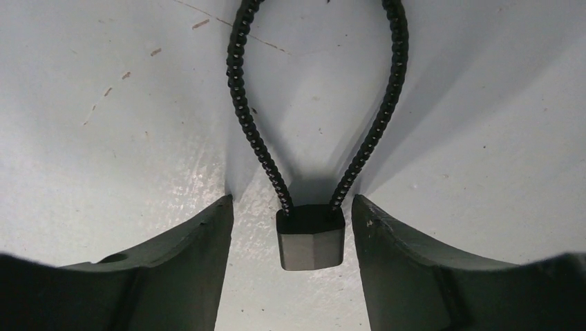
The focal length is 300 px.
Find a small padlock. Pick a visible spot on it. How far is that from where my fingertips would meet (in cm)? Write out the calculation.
Where the fingertips would meet: pixel (292, 203), depth ≈ 14.9 cm
Small padlock: pixel (310, 230), depth ≈ 14.0 cm
Forward = object depth - fingertip depth = 14.0 - 14.9 = -0.9 cm
Right of the fingertips ≈ 0.9 cm
Down from the fingertips ≈ 1.2 cm
Distance = √(forward² + right² + down²) = √((-0.9)² + 0.9² + 1.2²) = 1.7 cm
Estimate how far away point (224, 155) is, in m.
0.13
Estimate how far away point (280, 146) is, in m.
0.13
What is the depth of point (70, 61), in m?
0.10
